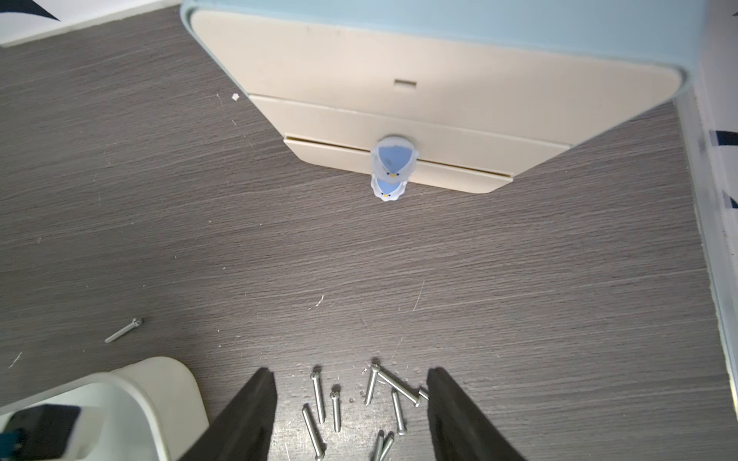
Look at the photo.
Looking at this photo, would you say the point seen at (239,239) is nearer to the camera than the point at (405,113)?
No.

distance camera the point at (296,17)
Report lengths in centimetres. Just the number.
8.2

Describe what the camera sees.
Several metal screws lie on a dark wood-grain surface near two black gripper fingers, with a cream and light blue drawer unit at the top and part of a white container at the lower left.

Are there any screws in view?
Yes, several.

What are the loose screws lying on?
A dark wood-grain surface.

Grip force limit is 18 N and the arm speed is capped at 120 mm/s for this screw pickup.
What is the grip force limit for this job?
18 N

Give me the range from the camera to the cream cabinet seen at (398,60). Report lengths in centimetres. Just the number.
9.0

